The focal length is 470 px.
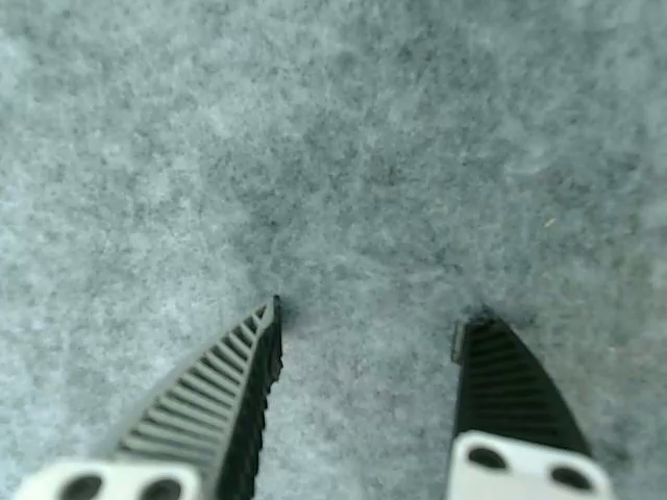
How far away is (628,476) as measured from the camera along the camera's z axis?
136 mm

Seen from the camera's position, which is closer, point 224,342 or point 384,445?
point 224,342

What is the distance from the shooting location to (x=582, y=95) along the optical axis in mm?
103

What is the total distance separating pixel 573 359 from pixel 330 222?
0.238 feet

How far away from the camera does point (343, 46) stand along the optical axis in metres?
0.099

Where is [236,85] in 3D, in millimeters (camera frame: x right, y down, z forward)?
(-18, -34, 101)

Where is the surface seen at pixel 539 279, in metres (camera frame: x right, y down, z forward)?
(0.052, 0.008, 0.115)

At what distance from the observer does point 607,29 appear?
0.100 meters

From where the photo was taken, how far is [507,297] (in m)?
0.116

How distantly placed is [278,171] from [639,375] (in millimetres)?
108

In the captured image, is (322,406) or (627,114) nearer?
(627,114)

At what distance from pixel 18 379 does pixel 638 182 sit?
0.513ft

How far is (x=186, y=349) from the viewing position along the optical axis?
0.387 feet

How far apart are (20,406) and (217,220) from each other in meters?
0.073

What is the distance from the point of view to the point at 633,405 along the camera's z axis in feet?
0.419

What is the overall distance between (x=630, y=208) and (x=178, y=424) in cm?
10.7

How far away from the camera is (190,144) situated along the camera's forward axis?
10.3 centimetres

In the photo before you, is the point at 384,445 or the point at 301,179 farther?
the point at 384,445

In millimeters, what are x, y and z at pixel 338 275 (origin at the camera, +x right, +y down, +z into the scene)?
(4, 7, 113)

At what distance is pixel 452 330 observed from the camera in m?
0.119

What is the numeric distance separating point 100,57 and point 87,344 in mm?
66
